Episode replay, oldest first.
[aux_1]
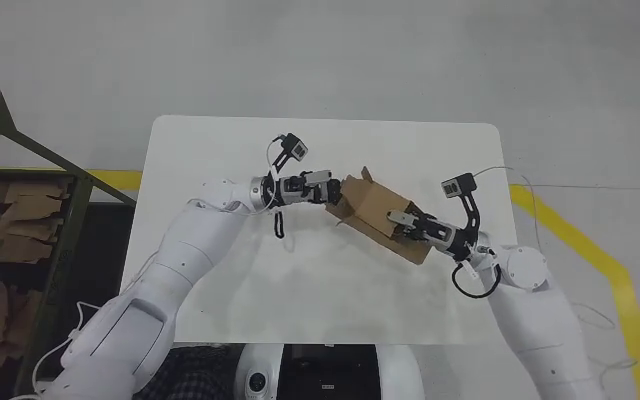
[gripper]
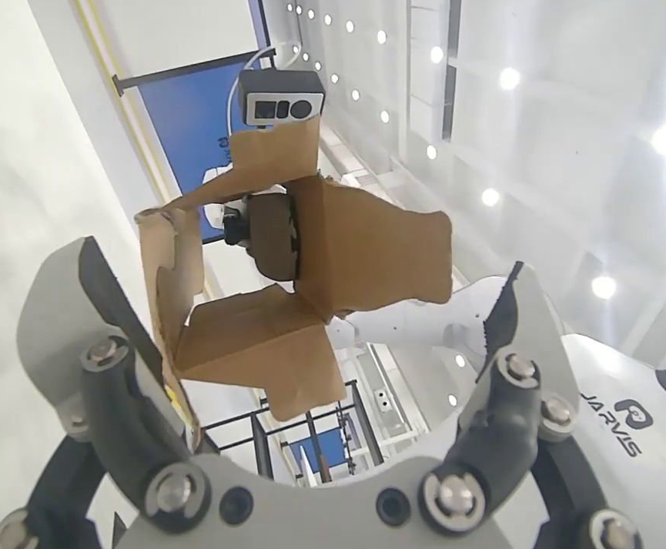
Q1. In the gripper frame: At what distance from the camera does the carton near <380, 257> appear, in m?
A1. 0.16

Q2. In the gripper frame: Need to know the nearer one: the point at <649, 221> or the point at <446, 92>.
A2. point at <649, 221>

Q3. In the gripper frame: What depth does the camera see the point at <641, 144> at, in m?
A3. 3.36

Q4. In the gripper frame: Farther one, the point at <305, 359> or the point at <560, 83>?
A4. point at <560, 83>

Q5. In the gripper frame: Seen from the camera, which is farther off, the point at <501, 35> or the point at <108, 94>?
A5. point at <501, 35>

